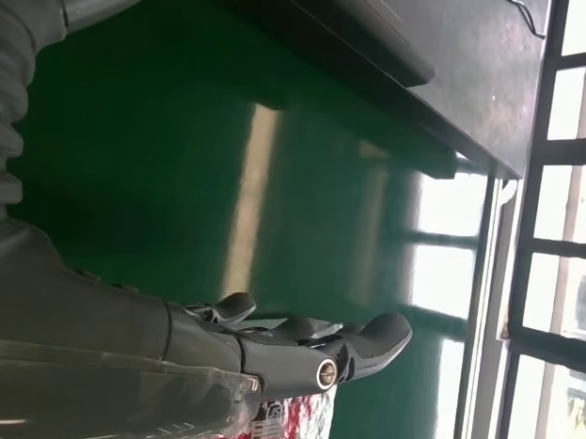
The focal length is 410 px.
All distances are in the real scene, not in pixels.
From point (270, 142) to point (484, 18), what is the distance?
30.6 centimetres

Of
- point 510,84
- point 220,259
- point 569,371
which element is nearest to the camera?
point 220,259

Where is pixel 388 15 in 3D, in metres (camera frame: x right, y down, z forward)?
(0.066, -0.141, 0.278)

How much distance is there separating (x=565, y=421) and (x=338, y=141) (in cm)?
256.5

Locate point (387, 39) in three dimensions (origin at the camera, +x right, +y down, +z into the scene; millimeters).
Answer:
(67, -127, 285)

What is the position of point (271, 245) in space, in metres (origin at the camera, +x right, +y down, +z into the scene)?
(-0.018, 0.022, 0.346)

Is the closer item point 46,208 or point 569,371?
point 46,208

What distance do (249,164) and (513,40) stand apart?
1.338ft

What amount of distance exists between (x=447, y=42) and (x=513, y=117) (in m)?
0.196

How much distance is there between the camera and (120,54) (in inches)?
9.73

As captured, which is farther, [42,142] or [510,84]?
[510,84]

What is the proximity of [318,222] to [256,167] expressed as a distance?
89mm

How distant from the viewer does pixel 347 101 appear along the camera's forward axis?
39.4cm

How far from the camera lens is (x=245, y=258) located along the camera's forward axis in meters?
0.328

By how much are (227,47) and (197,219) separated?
0.420 ft

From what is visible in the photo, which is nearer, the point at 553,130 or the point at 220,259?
the point at 220,259

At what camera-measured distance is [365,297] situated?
0.445 m

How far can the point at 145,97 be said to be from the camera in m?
0.260

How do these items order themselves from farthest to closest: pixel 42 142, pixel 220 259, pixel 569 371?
pixel 569 371 → pixel 220 259 → pixel 42 142

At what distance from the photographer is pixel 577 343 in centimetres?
209.4

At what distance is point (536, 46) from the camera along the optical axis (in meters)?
0.568

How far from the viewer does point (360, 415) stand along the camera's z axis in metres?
0.465

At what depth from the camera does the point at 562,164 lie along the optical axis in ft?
7.415
